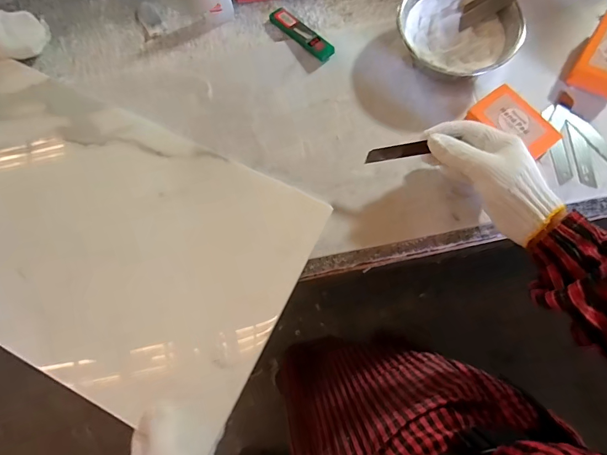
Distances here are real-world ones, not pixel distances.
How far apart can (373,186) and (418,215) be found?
0.06 meters

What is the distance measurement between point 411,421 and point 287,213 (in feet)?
0.83

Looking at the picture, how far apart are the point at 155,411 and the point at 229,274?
0.511ft

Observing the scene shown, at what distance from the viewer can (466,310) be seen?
1167mm

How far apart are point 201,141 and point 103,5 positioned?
11.40 inches

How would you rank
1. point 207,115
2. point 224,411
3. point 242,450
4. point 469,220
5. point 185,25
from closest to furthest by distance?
1. point 224,411
2. point 469,220
3. point 207,115
4. point 185,25
5. point 242,450

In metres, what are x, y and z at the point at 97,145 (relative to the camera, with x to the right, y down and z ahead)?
(-0.254, -0.102, 0.480)

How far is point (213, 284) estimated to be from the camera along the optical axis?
44.0 cm

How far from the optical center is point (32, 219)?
1.481ft

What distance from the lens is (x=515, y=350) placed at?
3.730ft

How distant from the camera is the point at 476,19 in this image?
1.562 feet

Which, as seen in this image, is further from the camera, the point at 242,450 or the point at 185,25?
the point at 242,450

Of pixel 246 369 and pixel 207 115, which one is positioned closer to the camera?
pixel 246 369

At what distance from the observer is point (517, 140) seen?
13.94 inches

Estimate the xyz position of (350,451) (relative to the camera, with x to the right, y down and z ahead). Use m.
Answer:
(0.052, 0.244, 0.408)

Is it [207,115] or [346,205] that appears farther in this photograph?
[207,115]

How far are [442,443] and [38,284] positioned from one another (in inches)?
18.06

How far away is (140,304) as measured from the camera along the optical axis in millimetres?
444

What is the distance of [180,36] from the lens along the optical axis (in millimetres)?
543

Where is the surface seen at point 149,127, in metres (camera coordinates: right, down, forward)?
(-0.195, -0.127, 0.489)

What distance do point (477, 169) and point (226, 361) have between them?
1.047ft

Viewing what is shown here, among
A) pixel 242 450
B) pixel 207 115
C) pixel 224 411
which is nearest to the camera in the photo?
pixel 224 411

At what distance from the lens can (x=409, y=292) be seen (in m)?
1.18
